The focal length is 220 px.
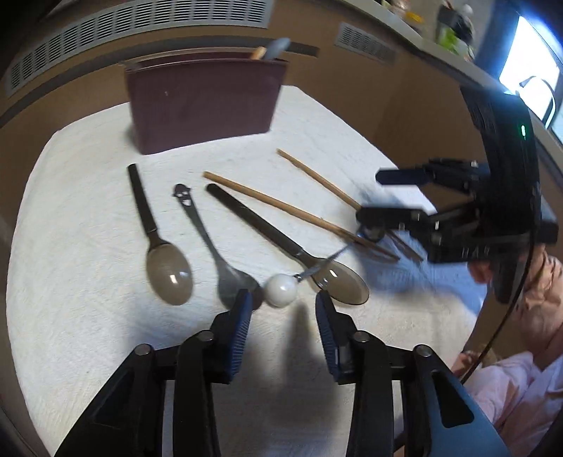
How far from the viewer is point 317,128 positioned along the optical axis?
31.6 centimetres

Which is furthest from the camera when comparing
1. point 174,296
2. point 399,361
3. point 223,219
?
point 223,219

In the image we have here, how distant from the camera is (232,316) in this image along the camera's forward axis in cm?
9.2

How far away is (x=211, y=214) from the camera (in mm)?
176

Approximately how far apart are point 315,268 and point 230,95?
20.2 centimetres

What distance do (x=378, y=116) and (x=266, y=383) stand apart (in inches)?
35.46

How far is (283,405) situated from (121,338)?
0.11 metres

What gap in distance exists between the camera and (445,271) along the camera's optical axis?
20.3 centimetres

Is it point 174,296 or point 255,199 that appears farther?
point 255,199

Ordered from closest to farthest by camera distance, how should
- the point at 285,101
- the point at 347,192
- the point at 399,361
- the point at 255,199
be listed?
the point at 399,361, the point at 255,199, the point at 347,192, the point at 285,101

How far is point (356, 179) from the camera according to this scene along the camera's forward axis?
0.25m

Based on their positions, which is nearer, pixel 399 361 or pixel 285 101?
pixel 399 361

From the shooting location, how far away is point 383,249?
0.632 feet

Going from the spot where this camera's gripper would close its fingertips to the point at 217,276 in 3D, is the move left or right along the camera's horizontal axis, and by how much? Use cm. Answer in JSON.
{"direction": "left", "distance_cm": 4.6}

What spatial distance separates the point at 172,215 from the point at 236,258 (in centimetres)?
6.9

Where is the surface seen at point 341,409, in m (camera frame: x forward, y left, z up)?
(0.108, -0.040, -0.115)

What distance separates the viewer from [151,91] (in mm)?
145

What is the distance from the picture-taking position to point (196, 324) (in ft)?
0.41

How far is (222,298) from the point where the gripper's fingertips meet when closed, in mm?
41

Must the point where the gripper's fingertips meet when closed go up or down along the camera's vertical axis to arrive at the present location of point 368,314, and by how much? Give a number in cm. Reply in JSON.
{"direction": "down", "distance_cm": 2.6}

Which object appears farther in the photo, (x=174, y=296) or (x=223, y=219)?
(x=223, y=219)

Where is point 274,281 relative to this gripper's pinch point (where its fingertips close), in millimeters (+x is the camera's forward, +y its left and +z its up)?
(10, 5, 6)

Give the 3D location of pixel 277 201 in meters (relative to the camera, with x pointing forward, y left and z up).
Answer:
(0.196, 0.004, 0.033)

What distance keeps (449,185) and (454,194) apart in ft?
2.06

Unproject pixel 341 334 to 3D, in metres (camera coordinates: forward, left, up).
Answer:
(0.080, -0.024, -0.039)

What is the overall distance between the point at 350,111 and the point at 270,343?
0.74m

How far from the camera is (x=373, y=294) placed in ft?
0.54
